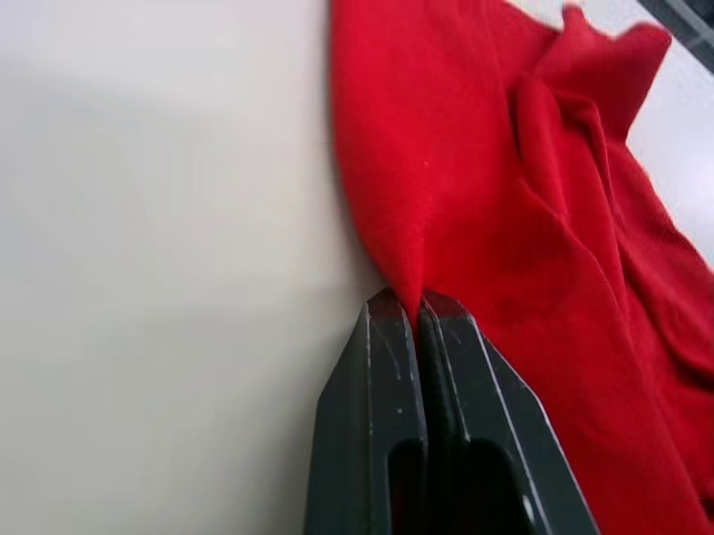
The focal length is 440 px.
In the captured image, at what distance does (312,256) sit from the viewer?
10.3 centimetres

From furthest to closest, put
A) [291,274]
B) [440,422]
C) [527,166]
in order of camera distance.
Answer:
1. [527,166]
2. [291,274]
3. [440,422]

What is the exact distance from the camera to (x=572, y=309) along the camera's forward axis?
0.10m

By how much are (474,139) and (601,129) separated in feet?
0.24

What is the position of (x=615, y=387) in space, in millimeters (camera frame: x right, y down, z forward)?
(55, 26, 92)

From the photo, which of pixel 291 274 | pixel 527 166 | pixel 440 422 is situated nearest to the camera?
pixel 440 422

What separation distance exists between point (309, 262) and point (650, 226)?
0.15 meters

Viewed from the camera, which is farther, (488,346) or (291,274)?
(291,274)

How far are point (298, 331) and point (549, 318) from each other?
0.06 m

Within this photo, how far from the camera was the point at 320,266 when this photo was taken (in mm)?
102

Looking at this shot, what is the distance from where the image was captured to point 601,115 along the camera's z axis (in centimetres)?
18.3

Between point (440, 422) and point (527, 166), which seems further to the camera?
point (527, 166)

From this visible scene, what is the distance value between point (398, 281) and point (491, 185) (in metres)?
0.06

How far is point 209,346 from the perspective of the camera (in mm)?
82

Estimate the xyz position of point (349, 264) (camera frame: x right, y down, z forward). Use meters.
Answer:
(-0.002, 0.000, 0.107)

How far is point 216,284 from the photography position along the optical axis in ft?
0.29

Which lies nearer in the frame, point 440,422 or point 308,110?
point 440,422

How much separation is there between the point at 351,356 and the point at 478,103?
111 millimetres

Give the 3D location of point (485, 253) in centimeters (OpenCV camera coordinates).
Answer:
(3.2, -0.3, 11.0)

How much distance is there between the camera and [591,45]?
0.625 feet

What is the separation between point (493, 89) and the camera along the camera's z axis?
0.504 ft

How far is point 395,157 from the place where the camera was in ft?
0.34

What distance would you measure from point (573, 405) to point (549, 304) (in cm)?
2.4
